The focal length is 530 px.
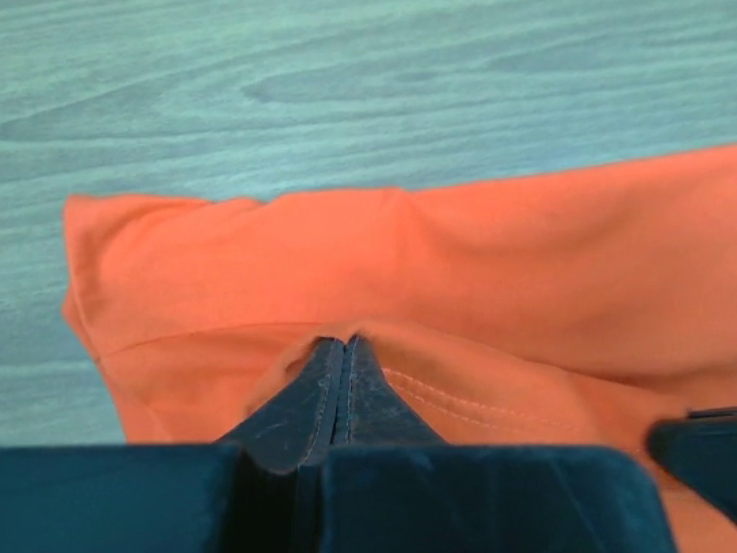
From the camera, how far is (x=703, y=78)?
25.0cm

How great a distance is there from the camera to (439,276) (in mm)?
239

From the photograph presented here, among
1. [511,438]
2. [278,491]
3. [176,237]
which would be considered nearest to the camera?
[278,491]

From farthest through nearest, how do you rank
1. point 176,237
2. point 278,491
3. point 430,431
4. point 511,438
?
point 176,237, point 511,438, point 430,431, point 278,491

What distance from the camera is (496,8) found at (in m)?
0.251

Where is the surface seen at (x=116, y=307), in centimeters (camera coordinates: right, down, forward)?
(-10.9, 1.4, 22.9)

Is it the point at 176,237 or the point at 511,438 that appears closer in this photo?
the point at 511,438

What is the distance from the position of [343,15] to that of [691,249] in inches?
7.67

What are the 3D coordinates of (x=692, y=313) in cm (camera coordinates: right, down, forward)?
(14.8, 1.7, 24.1)

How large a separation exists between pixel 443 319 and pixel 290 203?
8.6cm

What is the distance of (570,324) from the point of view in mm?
239

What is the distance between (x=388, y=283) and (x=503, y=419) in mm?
75

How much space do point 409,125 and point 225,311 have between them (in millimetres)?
119

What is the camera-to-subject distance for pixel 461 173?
0.247m

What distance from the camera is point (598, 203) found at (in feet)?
0.797

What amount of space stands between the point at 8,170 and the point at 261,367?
0.152 metres

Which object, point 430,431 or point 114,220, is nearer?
point 430,431

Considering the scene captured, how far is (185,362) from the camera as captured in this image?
8.86 inches

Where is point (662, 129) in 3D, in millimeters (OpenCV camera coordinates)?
(138, -69, 249)

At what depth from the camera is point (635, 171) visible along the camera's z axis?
24.6 cm

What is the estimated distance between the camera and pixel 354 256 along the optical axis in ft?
0.772

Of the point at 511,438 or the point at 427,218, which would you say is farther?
the point at 427,218
